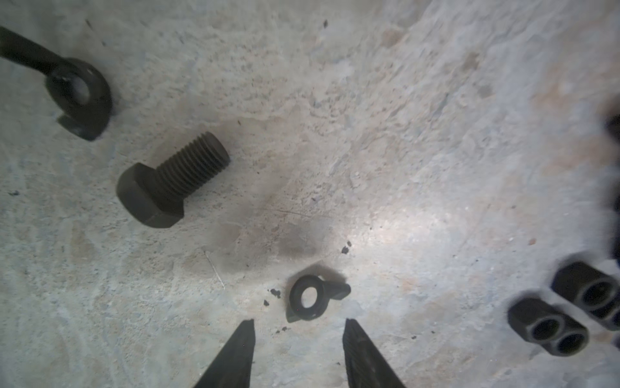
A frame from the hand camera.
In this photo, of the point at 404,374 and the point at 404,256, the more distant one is the point at 404,374.
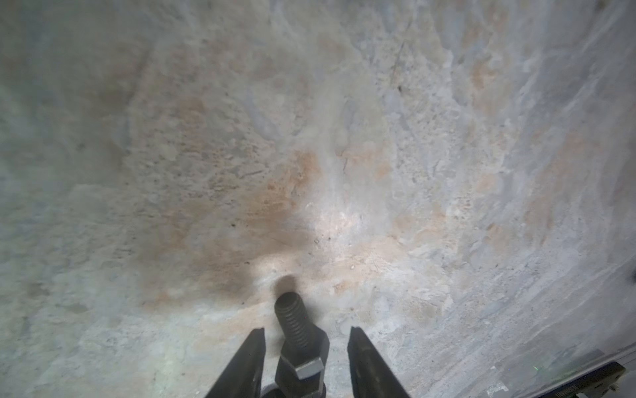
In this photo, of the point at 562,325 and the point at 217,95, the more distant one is the point at 562,325.
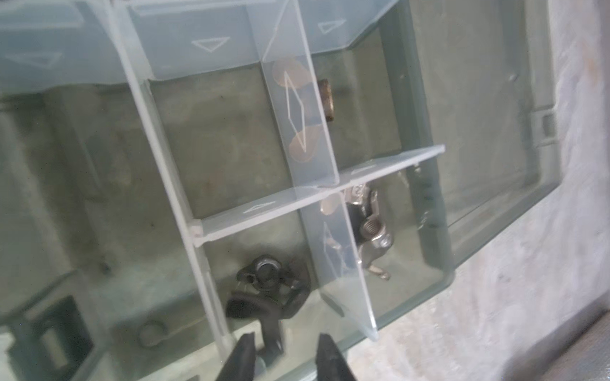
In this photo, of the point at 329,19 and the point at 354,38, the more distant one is the point at 354,38.
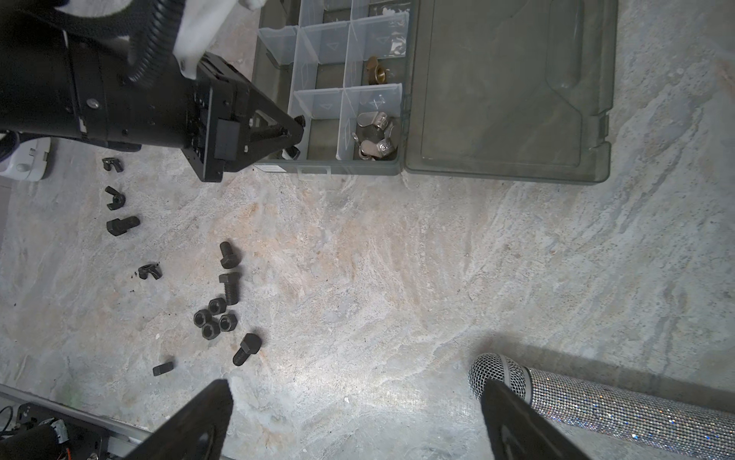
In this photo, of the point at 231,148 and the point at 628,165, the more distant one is the point at 628,165.
